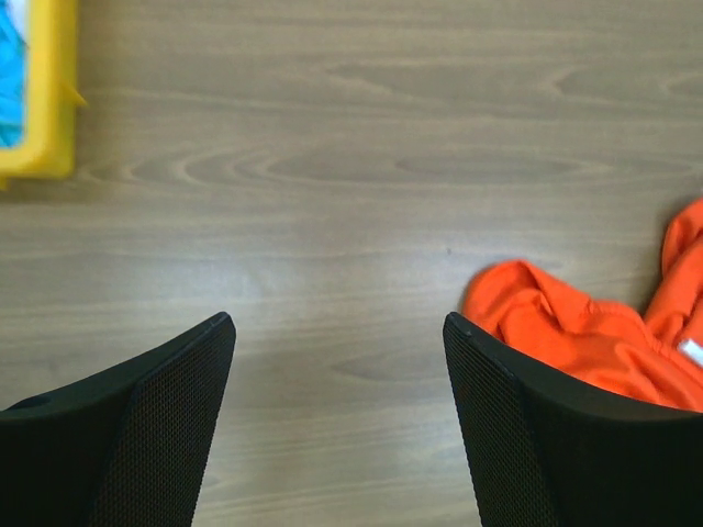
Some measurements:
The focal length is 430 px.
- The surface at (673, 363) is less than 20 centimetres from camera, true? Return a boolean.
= false
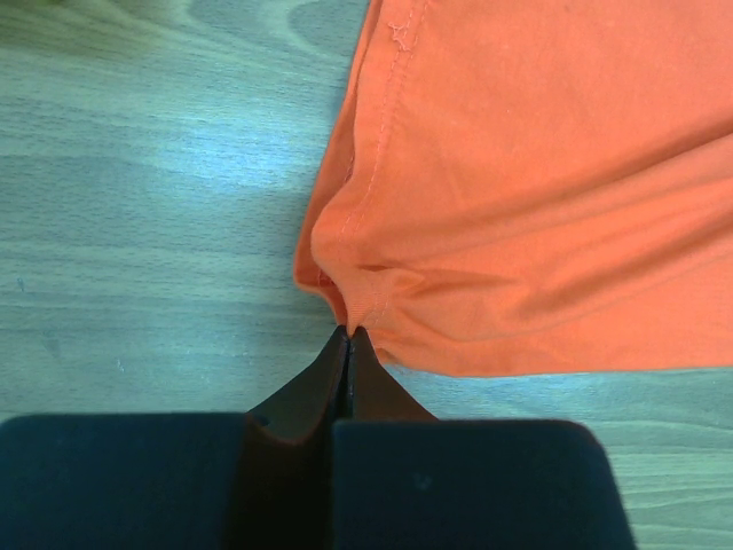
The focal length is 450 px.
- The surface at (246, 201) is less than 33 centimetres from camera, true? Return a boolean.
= true
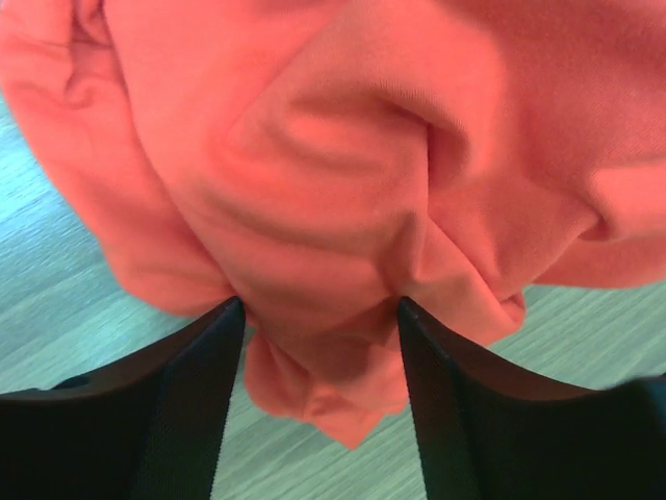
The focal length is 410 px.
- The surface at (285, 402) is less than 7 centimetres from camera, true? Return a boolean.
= false
